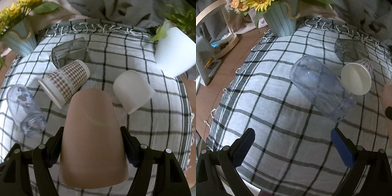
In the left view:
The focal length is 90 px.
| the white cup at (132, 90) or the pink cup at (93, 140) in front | The pink cup. |
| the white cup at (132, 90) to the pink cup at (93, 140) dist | 104 mm. |
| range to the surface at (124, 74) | 159 mm. |
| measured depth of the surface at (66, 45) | 204 mm. |
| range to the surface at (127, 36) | 286 mm. |
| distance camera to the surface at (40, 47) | 291 mm. |
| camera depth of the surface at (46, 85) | 136 mm. |
